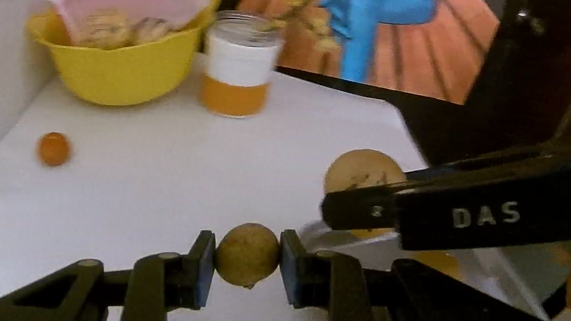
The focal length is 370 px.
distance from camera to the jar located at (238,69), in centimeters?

37.8 cm.

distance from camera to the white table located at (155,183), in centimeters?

31.5 cm.

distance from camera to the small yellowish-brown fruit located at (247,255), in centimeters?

14.0 cm.

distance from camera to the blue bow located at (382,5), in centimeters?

67.2 cm.

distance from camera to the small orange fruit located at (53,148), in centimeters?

30.0 cm.

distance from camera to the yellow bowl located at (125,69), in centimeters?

33.4 cm.

